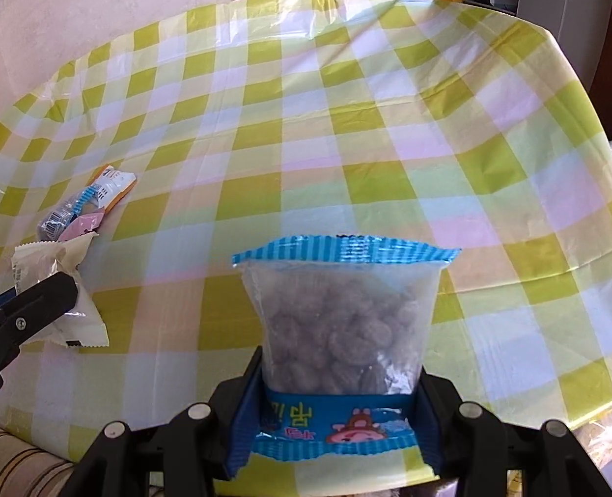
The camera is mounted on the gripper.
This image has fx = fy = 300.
point x=141, y=300 z-depth	20.3 cm
point x=571, y=327 distance to camera	14.8 cm
Distance (point x=571, y=327, point x=141, y=300)	31.9 cm
camera proximity point x=419, y=309 vs point x=252, y=179	point x=419, y=309
range to point x=509, y=401	12.9 cm
camera range to point x=216, y=168	29.8 cm
